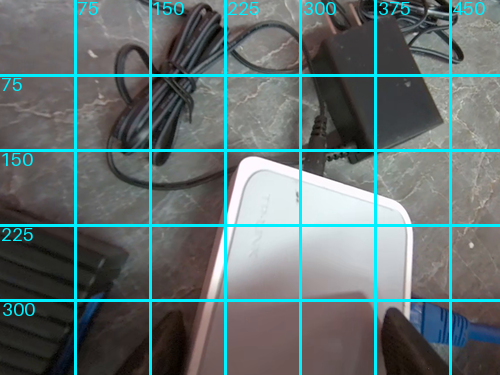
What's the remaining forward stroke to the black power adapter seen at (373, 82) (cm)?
Roughly 5.5 cm ahead of the tips.
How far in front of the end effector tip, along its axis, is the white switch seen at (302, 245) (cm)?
I'd say 1.1 cm.
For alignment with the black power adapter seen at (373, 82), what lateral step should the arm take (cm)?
That's 3.8 cm to the right.
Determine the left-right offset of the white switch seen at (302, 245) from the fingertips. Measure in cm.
It comes to 0.7 cm to the right.
